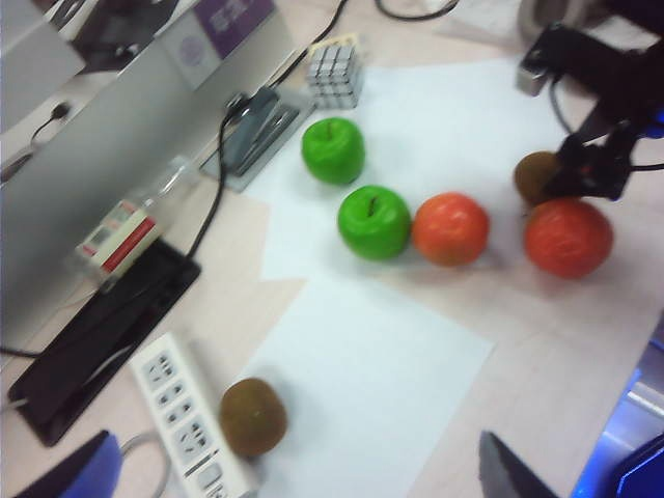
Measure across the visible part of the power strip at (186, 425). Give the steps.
Physical size ≈ 5.8 cm
Opposite edges: (162, 438), (216, 411)
Size in pixels = √((216 − 162)² + (438 − 411)²) = 60 px
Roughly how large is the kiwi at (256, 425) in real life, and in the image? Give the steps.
Physical size ≈ 6.7 cm
Opposite edges: (235, 384), (268, 449)
Size in pixels = √((268 − 235)² + (449 − 384)²) = 73 px
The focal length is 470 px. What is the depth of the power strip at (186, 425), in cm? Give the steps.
Distance = focal length × physical size / size in pixels = 470 × 5.8 / 60 = 45.4 cm
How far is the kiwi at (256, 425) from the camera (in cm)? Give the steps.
Distance = focal length × physical size / size in pixels = 470 × 6.7 / 73 = 43.1 cm
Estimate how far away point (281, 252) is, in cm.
57.8
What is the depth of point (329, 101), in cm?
66.4
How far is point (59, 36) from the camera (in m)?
0.608
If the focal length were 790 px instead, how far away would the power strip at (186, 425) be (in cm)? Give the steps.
Distance = focal length × physical size / size in pixels = 790 × 5.8 / 60 = 76.4 cm
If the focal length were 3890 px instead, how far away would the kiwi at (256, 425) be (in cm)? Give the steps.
Distance = focal length × physical size / size in pixels = 3890 × 6.7 / 73 = 357.0 cm
